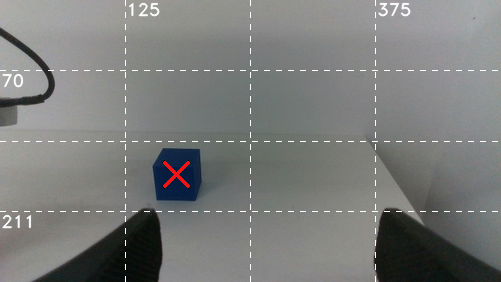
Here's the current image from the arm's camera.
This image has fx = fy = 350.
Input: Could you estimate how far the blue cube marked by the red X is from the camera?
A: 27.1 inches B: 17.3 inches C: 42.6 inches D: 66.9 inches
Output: B
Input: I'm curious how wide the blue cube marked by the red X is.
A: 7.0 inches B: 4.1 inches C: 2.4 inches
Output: C
